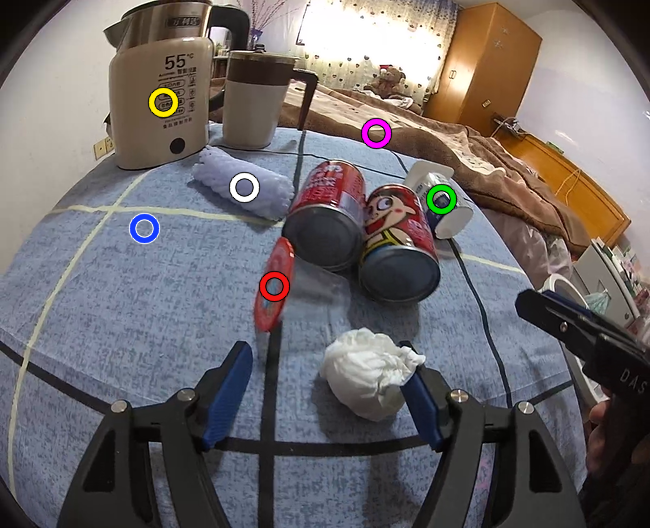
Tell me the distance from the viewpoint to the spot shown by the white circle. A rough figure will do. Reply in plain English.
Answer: Depth: 18 centimeters.
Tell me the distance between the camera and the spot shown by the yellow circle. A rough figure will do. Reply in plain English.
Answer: 18 centimeters.
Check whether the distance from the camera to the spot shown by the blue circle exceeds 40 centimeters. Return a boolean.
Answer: false
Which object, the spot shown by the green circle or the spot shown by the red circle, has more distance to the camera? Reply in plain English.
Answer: The spot shown by the green circle is more distant.
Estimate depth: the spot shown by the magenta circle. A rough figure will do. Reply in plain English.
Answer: It's roughly 53 centimeters from the lens.
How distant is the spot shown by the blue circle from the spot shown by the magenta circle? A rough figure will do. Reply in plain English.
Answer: It's about 57 centimeters.
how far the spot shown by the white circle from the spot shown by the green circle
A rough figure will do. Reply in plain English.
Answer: roughly 17 centimeters
